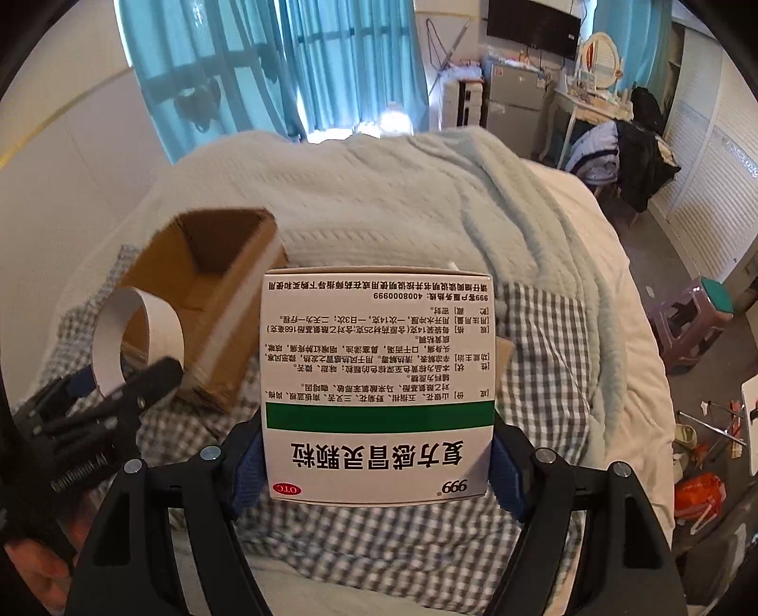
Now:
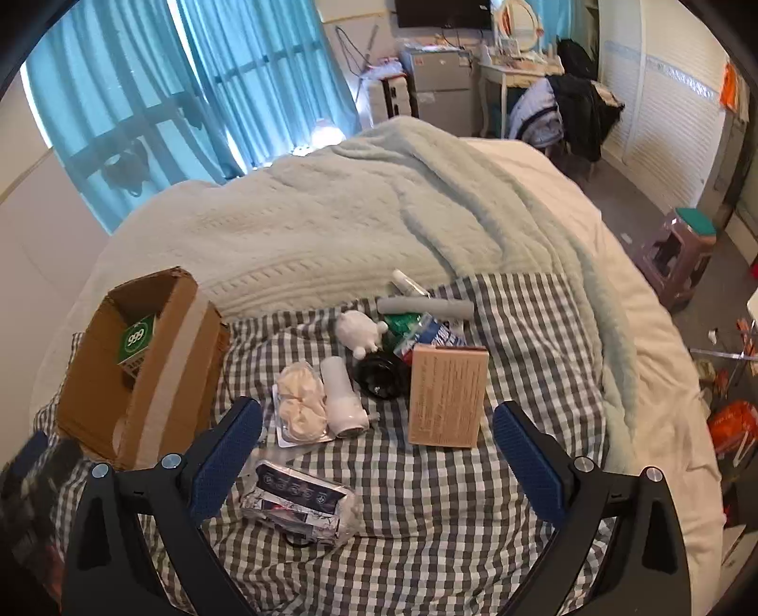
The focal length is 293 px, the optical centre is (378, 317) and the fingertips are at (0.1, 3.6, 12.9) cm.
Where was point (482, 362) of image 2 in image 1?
[505, 353]
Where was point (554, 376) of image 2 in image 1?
[556, 381]
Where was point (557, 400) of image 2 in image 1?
[554, 400]
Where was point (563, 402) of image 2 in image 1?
[559, 403]
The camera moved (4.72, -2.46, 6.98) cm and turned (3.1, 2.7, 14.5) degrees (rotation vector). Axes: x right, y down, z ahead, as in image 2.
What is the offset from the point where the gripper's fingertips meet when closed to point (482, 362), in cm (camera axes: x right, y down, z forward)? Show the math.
Match in image 1: (505, 353)
Lens distortion: too large to triangulate
Depth ~ 26.0 cm
Right of the camera ~ 9.8 cm
Down from the camera ~ 4.2 cm
From the fingertips = (right, down, depth) - fingertips = (9.8, 4.2, 26.0) - (0.1, 3.6, 12.9) = (9.7, 0.6, 13.1) cm
Would the fingertips close on that exact spot? no
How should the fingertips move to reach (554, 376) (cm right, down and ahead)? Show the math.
Match in image 1: (556, 381)
Lens distortion: too large to triangulate
Depth ~ 29.7 cm
Right of the camera ~ 20.7 cm
Down from the camera ~ 7.0 cm
From the fingertips = (right, down, depth) - fingertips = (20.7, 7.0, 29.7) - (0.1, 3.6, 12.9) = (20.6, 3.4, 16.8) cm
Would the fingertips close on that exact spot? no
